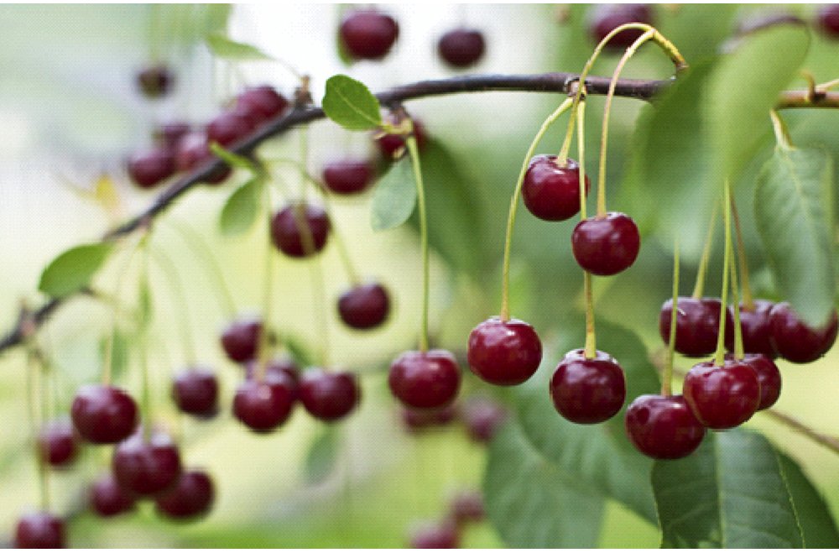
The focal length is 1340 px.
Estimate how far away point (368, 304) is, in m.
0.446
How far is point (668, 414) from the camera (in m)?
0.323
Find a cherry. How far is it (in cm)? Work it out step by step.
Location: (587, 388)
Edges: (549, 387), (625, 388)
Size in pixels = sqrt((625 - 549)**2 + (388 - 387)**2) = 76 px
Real size ~ 1.9 cm
Depth = focal length * real size / size in pixels = 1340 * 1.9 / 76 = 33.5 cm
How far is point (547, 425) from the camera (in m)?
0.415
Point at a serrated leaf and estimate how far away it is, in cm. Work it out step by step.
Location: (799, 230)
Edges: (789, 149), (811, 326)
Size in pixels = sqrt((811 - 789)**2 + (326 - 149)**2) = 178 px
Real size ~ 3.7 cm
Depth = focal length * real size / size in pixels = 1340 * 3.7 / 178 = 27.9 cm
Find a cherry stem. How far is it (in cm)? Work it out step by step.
Location: (516, 206)
Edges: (501, 318), (566, 98)
Size in pixels = sqrt((566 - 501)**2 + (318 - 98)**2) = 229 px
Real size ~ 5.6 cm
Depth = focal length * real size / size in pixels = 1340 * 5.6 / 229 = 32.8 cm
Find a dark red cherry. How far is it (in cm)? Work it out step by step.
Location: (663, 426)
Edges: (626, 414), (701, 440)
Size in pixels = sqrt((701 - 626)**2 + (440 - 414)**2) = 79 px
Real size ~ 1.9 cm
Depth = focal length * real size / size in pixels = 1340 * 1.9 / 79 = 32.2 cm
